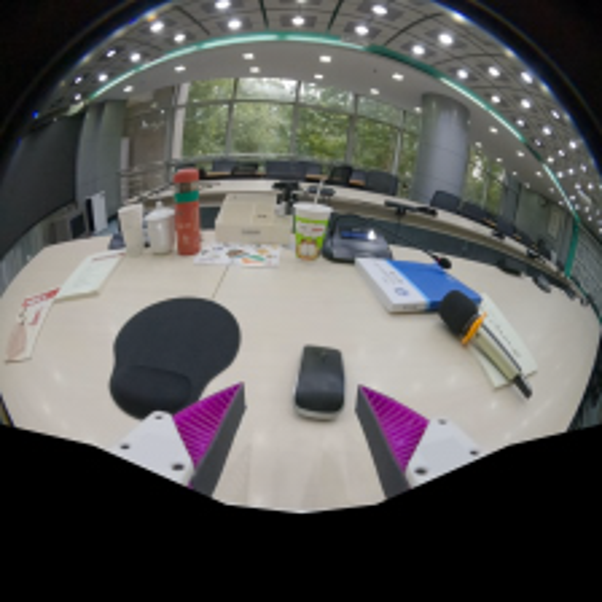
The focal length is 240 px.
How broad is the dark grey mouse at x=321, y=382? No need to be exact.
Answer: 49 mm
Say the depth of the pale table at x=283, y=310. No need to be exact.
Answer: 404 mm
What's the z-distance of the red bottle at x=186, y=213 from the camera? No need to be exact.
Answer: 499 mm
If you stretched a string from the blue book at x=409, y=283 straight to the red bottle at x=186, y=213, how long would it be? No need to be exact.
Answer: 552 mm
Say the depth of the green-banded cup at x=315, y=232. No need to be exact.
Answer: 522 mm
